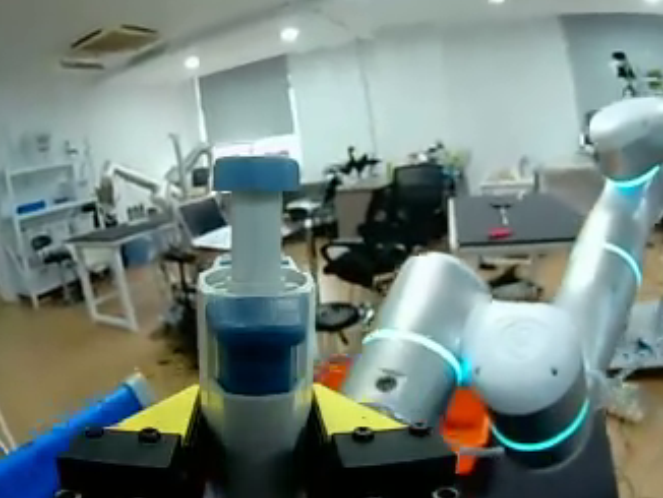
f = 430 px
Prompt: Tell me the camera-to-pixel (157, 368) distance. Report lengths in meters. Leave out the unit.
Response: 2.47

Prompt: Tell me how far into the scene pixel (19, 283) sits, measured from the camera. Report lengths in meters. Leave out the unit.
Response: 3.88

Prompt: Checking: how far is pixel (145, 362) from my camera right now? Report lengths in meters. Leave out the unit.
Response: 2.54

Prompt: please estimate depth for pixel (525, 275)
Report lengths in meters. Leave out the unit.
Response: 2.67

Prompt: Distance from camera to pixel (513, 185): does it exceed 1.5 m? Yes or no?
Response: Yes.

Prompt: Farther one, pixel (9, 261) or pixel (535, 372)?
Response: pixel (9, 261)

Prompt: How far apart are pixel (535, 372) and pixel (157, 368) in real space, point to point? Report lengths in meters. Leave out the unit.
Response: 2.58

